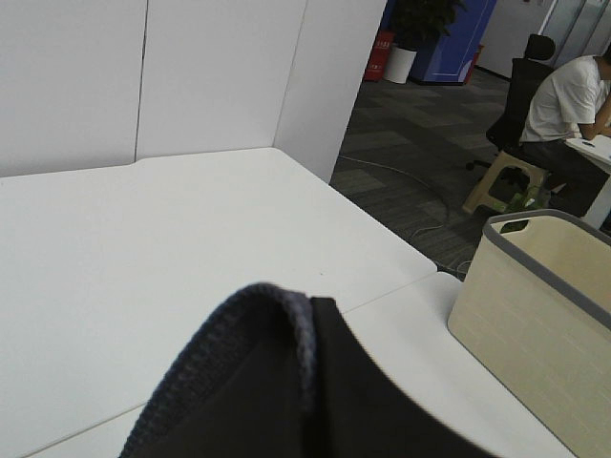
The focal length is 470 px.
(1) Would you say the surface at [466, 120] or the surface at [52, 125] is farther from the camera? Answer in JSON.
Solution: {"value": "surface at [466, 120]"}
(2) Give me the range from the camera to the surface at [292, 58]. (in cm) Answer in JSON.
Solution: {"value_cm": 123}
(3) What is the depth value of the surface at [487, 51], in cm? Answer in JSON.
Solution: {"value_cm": 727}
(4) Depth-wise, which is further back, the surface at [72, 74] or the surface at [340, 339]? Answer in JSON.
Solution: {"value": "surface at [72, 74]"}
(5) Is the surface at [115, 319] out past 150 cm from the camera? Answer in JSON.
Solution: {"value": false}
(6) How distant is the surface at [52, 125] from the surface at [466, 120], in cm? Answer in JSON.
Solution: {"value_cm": 469}
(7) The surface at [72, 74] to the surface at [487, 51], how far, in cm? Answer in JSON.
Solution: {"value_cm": 749}
